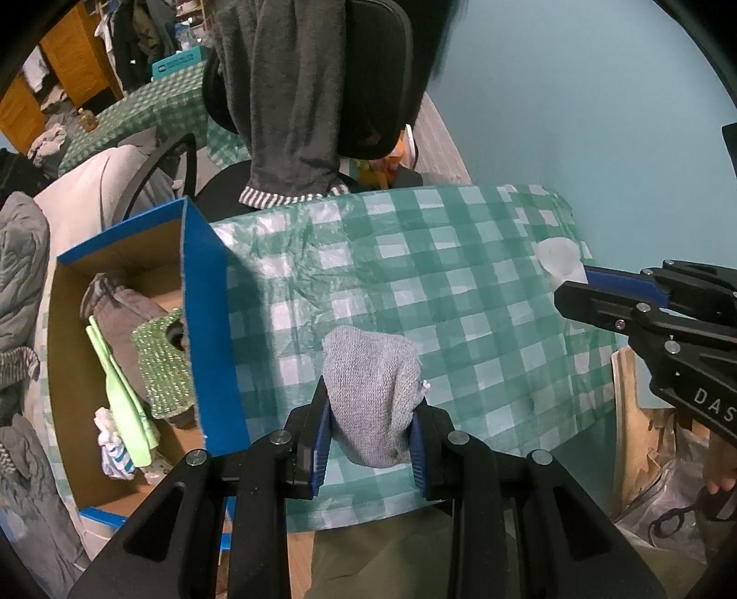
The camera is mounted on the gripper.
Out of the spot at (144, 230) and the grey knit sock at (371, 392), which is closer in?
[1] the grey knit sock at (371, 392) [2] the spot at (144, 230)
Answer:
[1] the grey knit sock at (371, 392)
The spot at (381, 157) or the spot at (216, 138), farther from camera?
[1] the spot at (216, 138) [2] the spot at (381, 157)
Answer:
[1] the spot at (216, 138)
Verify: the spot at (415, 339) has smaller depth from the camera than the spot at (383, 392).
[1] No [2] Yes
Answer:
[1] No
